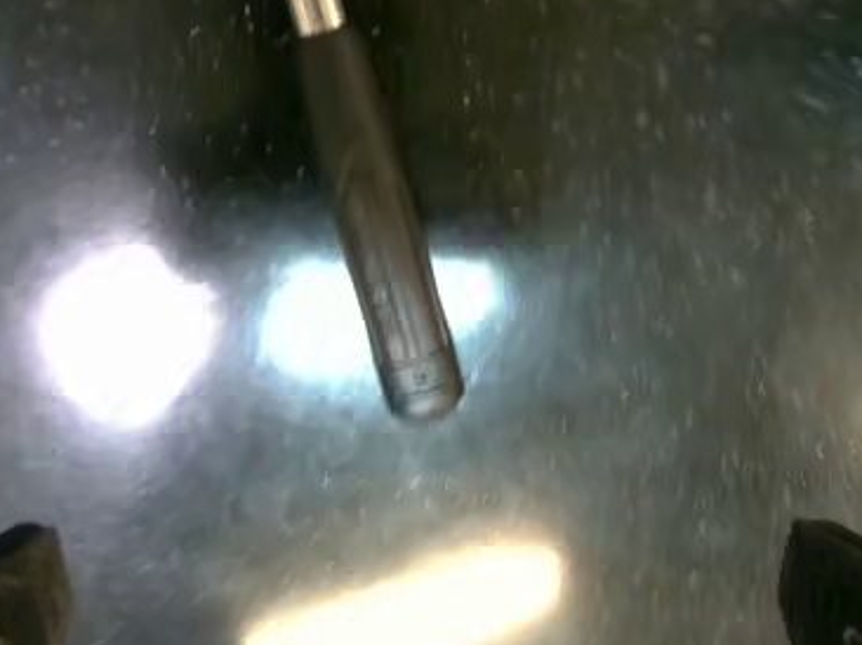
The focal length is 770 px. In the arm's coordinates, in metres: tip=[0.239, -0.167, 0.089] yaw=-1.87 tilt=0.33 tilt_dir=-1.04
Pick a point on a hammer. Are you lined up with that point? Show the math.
Hammer: pixel (361, 177)
Going straight down, the gripper lands at: (376, 302)
Gap right in the picture ≈ -0.002 m
Gap up in the picture ≈ 0.032 m
Picture right, in the arm's axes = (cos(yaw), sin(yaw)) = (cos(-1.87), sin(-1.87)) = (-0.295, -0.956)
Picture up, in the arm's axes = (-sin(yaw), cos(yaw)) = (0.956, -0.295)
Move = gap right × picture right + gap up × picture up = -0.002 × (-0.295, -0.956) + 0.032 × (0.956, -0.295) = (0.031, -0.008) m
New position = tip + move = (0.239, -0.167) + (0.031, -0.008) = (0.270, -0.175) m
Length of the move = √(0.031² + (-0.008)²) = 0.032 m
Lined up (within 0.02 m)? 0.032 ≥ 0.02, so no
